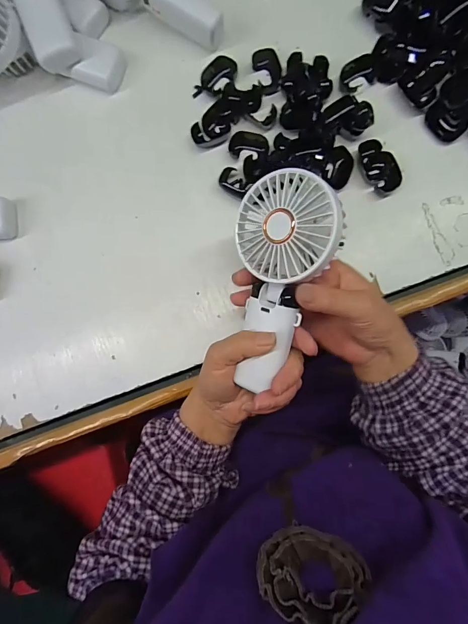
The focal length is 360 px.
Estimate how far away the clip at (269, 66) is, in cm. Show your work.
Edges: (260, 49), (274, 93)
Physical span ≈ 5.0 cm
Apparent span = sqrt((274 - 260)^2 + (93 - 49)^2) = 46 px
Distance from the camera = focal length * physical span / apparent span = 360 * 5.0 / 46 = 39.1 cm
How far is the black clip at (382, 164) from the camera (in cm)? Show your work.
Edges: (364, 141), (393, 192)
Physical span ≈ 6.0 cm
Apparent span = sqrt((393 - 364)^2 + (192 - 141)^2) = 59 px
Distance from the camera = focal length * physical span / apparent span = 360 * 6.0 / 59 = 36.6 cm
